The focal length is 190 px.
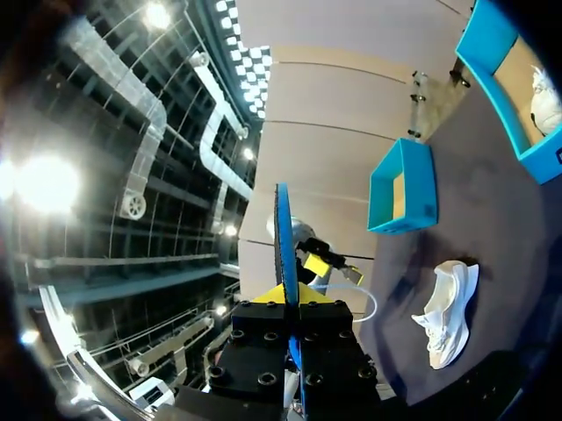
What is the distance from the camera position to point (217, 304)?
6087 mm

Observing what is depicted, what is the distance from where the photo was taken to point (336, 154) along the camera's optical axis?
197.4 centimetres

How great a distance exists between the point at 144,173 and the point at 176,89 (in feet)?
8.28

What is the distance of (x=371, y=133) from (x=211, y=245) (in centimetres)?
640.6

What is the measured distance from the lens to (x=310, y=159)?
2016 millimetres

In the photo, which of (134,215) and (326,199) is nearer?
(326,199)

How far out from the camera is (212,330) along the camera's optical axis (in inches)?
212.05

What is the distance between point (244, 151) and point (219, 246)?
375.9 centimetres

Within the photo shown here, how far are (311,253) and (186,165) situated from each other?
577.3 centimetres

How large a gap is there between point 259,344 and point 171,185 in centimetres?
554.0

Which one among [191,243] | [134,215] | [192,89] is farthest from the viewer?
[191,243]

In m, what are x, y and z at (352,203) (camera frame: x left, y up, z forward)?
(-0.670, 0.134, 2.026)

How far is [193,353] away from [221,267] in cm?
362.1

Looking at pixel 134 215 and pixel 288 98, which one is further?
pixel 134 215

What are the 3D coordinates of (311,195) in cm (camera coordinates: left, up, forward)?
(-20.2, 23.3, 208.3)

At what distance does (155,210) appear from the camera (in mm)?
3913

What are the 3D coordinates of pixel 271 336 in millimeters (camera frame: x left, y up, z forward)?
(10, -54, 69)

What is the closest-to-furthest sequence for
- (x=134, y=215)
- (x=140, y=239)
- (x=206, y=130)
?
(x=134, y=215) < (x=140, y=239) < (x=206, y=130)

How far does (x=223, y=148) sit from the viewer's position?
5.97 m

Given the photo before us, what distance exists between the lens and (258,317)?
0.240ft

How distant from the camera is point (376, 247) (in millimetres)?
1026

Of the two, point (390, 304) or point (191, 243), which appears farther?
point (191, 243)

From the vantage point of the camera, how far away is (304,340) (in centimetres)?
6.7
